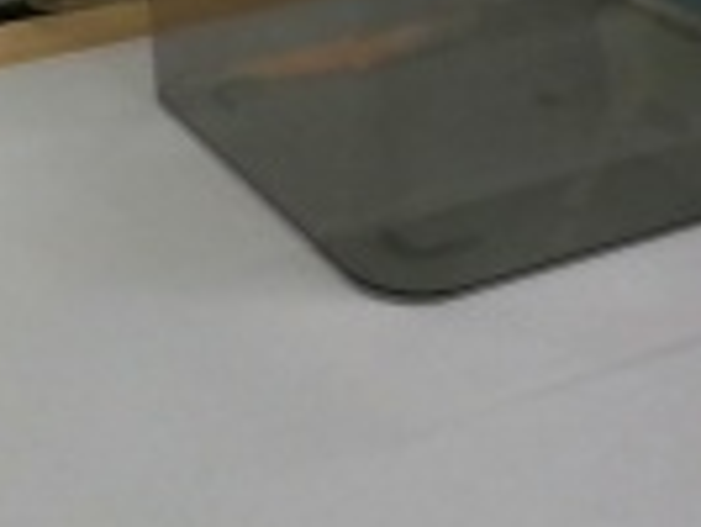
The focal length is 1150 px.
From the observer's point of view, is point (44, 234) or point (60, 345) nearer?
point (60, 345)

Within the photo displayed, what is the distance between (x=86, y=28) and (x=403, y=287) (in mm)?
239

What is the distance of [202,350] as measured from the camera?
283mm

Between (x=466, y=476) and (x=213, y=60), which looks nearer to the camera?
(x=466, y=476)

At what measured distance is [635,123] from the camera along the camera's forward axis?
12.07 inches

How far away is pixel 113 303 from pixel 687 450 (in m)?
0.142

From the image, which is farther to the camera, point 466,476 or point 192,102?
point 192,102

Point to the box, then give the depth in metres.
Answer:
(624, 55), 0.293 metres

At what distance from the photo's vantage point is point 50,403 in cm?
26.1

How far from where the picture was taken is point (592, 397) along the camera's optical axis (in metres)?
0.274

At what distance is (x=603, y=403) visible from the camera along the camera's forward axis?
272mm

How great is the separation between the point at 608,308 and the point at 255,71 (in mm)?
113

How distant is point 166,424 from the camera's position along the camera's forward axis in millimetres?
257

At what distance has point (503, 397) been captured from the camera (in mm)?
272

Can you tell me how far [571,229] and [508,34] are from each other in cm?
6.4

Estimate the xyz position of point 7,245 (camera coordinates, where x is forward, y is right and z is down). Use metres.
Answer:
(0.321, -0.099, -0.006)

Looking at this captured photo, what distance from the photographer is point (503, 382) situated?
278mm

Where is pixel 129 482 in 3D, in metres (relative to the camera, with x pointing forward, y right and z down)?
(0.241, -0.048, 0.047)
